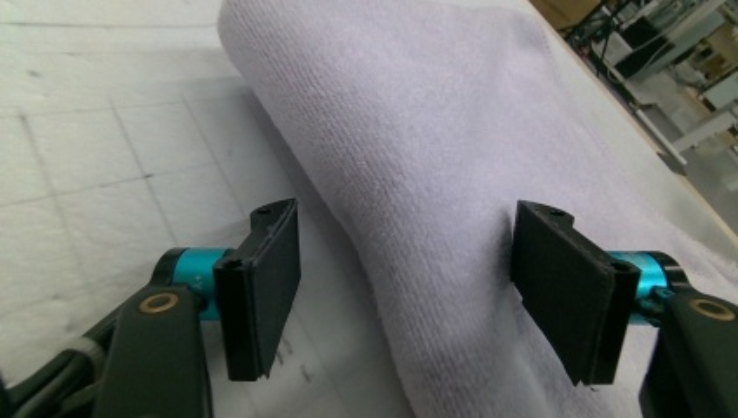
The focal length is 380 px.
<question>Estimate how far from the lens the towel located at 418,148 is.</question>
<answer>It's roughly 9.8 cm from the lens.</answer>
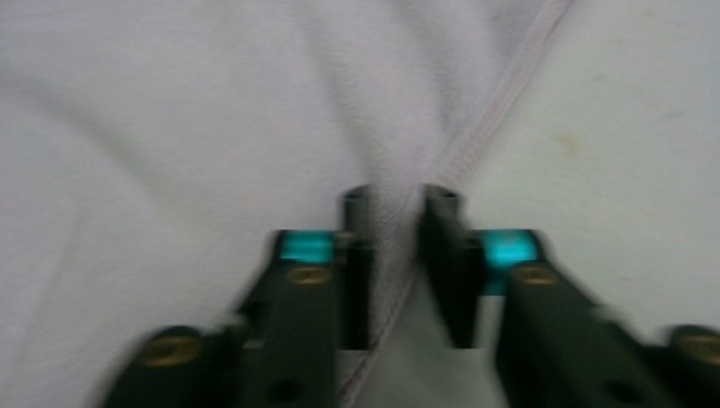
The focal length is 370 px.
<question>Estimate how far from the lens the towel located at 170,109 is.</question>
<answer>It's roughly 15.1 cm from the lens.</answer>
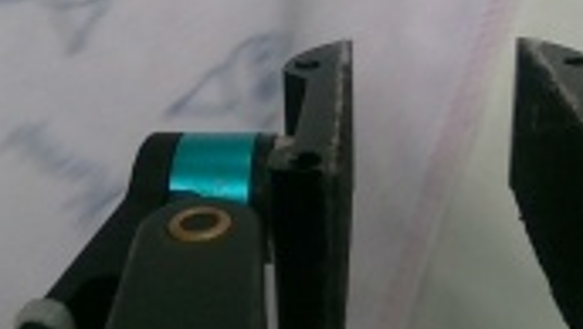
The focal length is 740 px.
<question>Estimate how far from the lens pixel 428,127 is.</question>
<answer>It's roughly 13.2 cm from the lens.</answer>
